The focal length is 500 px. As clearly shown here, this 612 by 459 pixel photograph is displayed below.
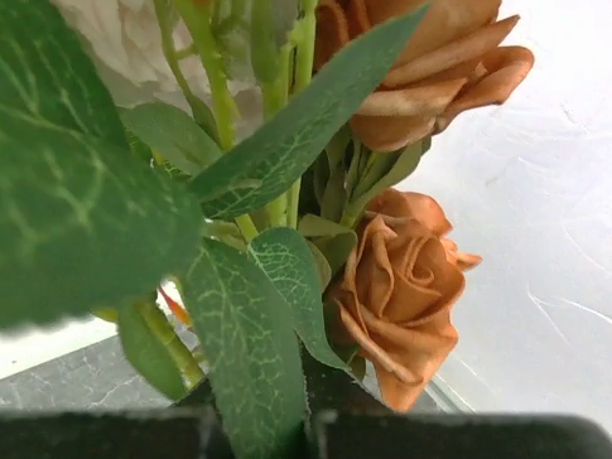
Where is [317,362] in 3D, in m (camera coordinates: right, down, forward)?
(0.002, 0.027, 0.101)

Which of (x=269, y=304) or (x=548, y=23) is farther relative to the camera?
(x=548, y=23)

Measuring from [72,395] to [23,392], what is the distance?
5.2 centimetres

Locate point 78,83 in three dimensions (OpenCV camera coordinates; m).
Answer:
(-0.030, -0.019, 0.065)

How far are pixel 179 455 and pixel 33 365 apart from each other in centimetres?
58.0

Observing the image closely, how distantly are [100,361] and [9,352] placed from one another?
0.341ft

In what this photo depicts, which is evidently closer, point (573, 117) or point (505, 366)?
point (573, 117)

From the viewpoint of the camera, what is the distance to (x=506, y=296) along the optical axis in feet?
1.426

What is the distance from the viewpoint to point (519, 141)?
38.0cm

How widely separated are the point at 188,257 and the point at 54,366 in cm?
53.4

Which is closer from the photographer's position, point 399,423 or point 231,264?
point 399,423

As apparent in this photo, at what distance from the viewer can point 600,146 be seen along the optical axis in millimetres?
328

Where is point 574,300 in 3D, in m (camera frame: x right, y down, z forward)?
(0.204, 0.054, 0.377)

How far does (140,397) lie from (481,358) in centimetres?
34.3

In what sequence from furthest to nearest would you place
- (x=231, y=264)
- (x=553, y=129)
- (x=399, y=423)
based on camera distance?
(x=553, y=129) > (x=231, y=264) > (x=399, y=423)

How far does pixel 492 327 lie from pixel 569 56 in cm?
24.2

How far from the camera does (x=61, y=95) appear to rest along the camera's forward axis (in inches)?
2.43

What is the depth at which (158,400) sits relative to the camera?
485 millimetres

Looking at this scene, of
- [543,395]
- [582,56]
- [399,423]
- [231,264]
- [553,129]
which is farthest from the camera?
[543,395]

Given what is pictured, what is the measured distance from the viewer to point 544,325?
1.337 ft

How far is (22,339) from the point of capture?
53.6 cm

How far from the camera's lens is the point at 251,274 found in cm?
8.1

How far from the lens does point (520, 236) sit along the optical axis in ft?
1.328
